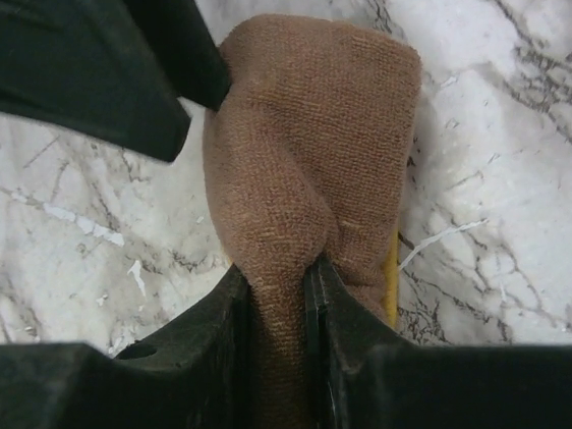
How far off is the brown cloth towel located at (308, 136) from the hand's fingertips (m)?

0.045 meters.

